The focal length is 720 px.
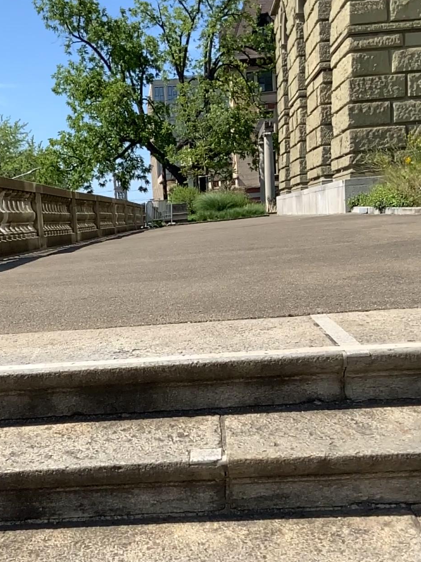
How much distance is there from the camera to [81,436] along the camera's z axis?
1.70 metres

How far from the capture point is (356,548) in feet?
4.68

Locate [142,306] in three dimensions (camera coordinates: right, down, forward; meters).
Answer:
(-0.25, 0.10, 2.69)

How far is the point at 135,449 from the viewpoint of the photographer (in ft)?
5.35

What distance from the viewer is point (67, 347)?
2.02 metres

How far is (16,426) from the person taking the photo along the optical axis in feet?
5.92

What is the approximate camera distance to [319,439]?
5.40ft

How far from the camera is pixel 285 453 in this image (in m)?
1.58

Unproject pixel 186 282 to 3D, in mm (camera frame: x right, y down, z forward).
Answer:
(-106, 9, 3202)

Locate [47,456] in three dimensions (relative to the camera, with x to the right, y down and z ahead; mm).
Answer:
(-372, 401, 1624)

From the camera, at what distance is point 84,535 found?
152 centimetres

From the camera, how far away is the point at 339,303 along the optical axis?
8.34ft

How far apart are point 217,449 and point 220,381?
0.30 metres
